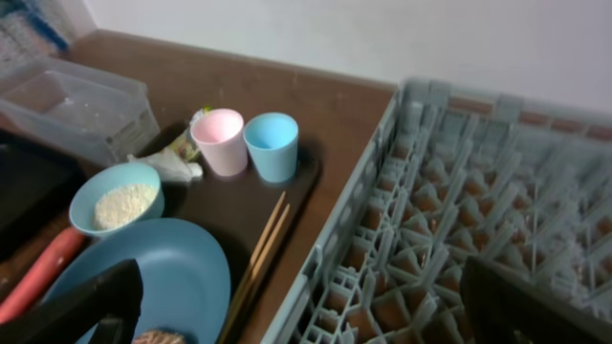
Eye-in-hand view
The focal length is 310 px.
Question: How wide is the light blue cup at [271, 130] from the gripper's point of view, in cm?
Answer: Approx. 6.5 cm

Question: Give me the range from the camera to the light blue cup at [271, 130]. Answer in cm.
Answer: Approx. 45.9 cm

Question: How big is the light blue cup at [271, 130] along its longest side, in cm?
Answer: Approx. 10.1 cm

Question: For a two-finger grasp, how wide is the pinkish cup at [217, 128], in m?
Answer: Approx. 0.065 m

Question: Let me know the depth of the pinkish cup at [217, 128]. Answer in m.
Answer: Approx. 0.471 m

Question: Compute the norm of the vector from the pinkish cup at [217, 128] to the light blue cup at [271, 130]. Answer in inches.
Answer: Approx. 3.3 in

